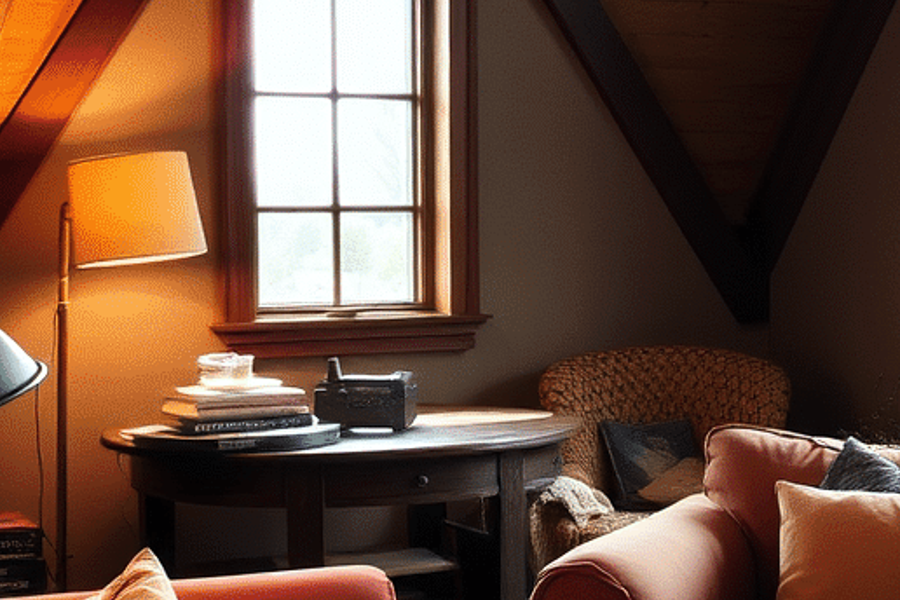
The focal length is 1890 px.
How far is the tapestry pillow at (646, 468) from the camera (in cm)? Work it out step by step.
Opposite edges: (610, 464), (703, 464)
Physical size: about 30.5 cm
Apparent size = 703 - 610 = 93 px
Distance = focal length * physical size / apparent size = 1890 * 30.5 / 93 = 619.8 cm
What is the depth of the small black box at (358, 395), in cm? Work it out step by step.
Opposite edges: (313, 395), (417, 395)
Physical size: about 29.7 cm
Apparent size = 417 - 313 = 104 px
Distance = focal length * physical size / apparent size = 1890 * 29.7 / 104 = 539.7 cm
